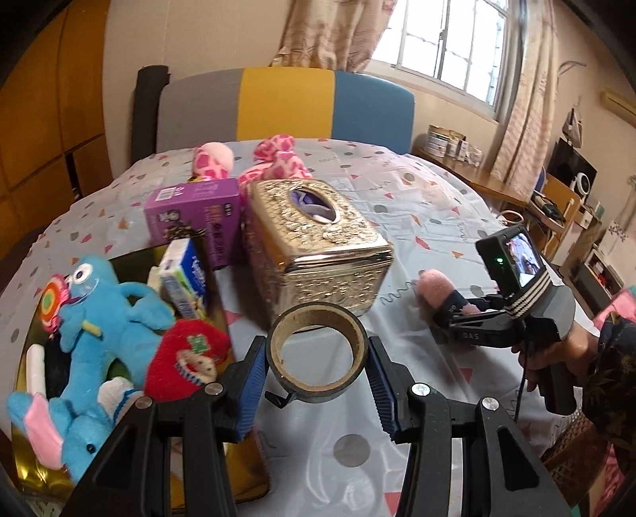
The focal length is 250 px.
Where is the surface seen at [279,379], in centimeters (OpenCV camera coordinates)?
(-1.7, 4.7, 10.3)

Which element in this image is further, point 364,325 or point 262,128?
point 262,128

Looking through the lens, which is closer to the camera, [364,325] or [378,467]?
[378,467]

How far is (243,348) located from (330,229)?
13.9 centimetres

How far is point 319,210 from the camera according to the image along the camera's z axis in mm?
239

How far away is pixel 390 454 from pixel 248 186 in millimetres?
316

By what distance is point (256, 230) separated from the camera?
22.8 cm

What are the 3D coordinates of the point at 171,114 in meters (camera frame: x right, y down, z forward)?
(-0.596, -0.674, 0.710)

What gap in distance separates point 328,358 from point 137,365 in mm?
175

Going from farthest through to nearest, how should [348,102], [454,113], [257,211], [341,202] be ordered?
[454,113] → [348,102] → [341,202] → [257,211]

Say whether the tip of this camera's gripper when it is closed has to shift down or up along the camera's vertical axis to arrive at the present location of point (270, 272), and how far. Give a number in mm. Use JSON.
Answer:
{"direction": "up", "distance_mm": 39}

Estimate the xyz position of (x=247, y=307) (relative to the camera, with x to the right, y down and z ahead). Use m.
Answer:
(-0.076, 0.033, 0.264)

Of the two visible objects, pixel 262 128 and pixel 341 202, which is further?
pixel 262 128

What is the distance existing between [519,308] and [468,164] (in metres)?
1.465

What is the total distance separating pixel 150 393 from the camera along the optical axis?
0.117 metres

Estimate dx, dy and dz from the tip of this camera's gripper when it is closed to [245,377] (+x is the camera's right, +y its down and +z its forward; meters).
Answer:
(-0.026, 0.003, -0.046)

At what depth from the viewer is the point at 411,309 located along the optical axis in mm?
294

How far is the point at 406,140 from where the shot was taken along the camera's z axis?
891 millimetres

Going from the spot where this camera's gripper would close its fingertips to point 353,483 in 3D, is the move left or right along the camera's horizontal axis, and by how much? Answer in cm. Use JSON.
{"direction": "right", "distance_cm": 3.0}

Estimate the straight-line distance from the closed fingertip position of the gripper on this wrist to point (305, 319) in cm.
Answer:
1.4

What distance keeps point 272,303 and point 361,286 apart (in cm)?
8.6

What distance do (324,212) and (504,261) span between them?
0.176 metres

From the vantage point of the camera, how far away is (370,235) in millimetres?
222

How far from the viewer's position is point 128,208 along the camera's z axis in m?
0.398

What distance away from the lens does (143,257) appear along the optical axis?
245 millimetres

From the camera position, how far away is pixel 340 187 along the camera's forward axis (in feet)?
1.809

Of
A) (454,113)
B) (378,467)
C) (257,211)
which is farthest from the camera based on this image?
(454,113)
